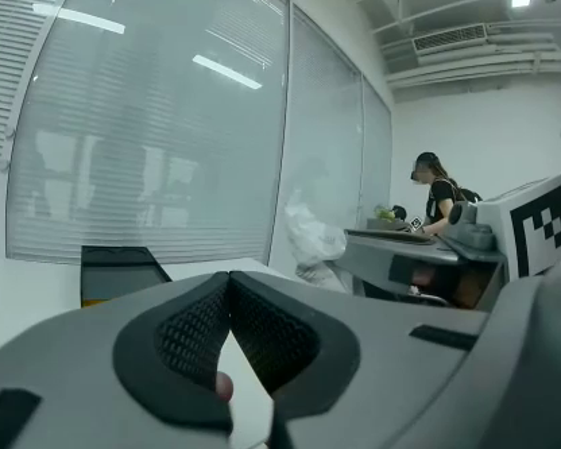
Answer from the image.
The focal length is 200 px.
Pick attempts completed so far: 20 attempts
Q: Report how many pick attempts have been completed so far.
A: 20 attempts
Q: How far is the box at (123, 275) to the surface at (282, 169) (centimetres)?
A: 81.2
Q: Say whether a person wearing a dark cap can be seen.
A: Yes, a person in a dark cap is on the right side.
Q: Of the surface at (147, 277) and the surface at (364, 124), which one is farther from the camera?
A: surface at (364, 124)
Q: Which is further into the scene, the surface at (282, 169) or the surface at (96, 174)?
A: surface at (282, 169)
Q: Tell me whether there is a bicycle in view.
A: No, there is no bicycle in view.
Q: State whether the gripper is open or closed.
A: Nearly closed, slightly open
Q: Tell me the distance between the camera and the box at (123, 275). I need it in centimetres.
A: 39.6
